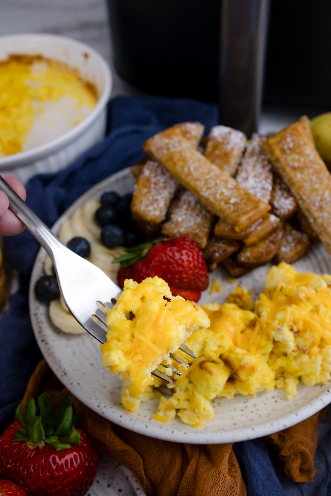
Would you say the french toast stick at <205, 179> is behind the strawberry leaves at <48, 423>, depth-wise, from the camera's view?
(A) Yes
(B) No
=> A
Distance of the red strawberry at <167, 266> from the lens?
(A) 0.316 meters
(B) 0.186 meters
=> A
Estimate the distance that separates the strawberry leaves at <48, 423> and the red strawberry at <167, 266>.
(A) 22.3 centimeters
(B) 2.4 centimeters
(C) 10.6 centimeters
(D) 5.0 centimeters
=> C
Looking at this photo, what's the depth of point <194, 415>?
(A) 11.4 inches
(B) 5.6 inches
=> A
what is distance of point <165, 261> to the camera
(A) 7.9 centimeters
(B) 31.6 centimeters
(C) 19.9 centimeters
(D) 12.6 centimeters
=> B
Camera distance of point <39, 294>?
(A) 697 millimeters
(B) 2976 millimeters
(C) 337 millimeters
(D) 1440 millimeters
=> C
